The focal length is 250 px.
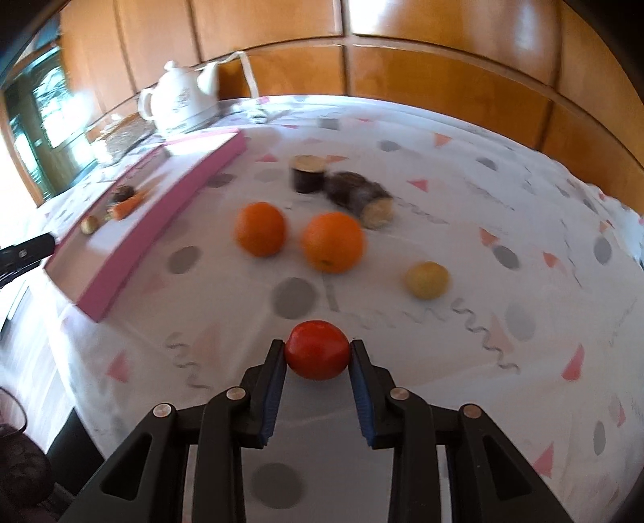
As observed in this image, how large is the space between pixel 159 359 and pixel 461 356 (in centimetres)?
19.0

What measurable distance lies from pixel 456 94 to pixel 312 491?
52.5cm

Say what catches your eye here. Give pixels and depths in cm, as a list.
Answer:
- small yellow fruit (427, 280): 14.0 cm
- red tomato (317, 349): 10.7 cm

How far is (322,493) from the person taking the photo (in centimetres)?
8.6

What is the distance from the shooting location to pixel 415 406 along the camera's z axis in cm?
7.0

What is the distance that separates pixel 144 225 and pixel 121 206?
10.6 cm

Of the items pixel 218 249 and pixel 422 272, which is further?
pixel 218 249

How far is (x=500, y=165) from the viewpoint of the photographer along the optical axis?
0.236 meters

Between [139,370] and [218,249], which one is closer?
[139,370]

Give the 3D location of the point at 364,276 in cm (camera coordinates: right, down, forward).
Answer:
(3.2, -0.2, 16.5)

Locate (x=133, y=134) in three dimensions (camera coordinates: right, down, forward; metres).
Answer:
(-0.528, -0.423, 0.472)

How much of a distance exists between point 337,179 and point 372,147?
4.83 inches

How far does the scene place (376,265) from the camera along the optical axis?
171mm

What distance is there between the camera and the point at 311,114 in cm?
37.2

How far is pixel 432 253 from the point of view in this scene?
17.5cm

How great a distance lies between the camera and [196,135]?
30.8cm

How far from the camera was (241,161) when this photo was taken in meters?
0.278
